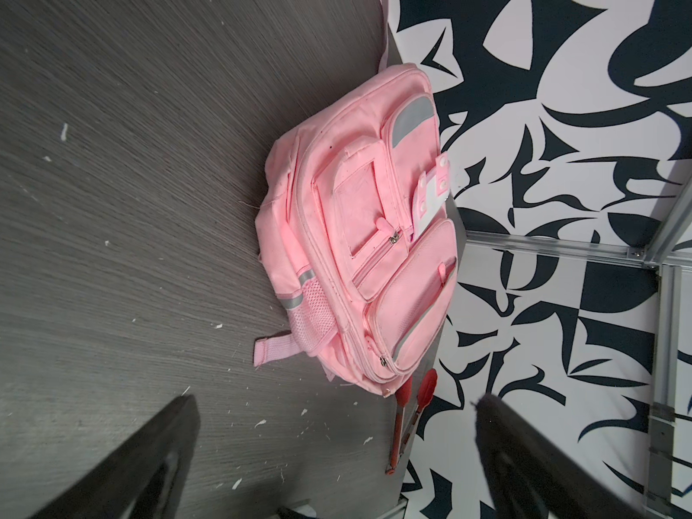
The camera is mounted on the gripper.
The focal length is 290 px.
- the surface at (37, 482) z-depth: 17.9 centimetres
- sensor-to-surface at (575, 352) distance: 75.6 centimetres
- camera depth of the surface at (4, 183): 14.8 centimetres
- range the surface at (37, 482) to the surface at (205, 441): 12.0 centimetres
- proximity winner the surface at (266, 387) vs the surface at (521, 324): The surface at (266, 387)
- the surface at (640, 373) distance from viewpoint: 69.4 centimetres
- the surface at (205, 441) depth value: 27.6 centimetres
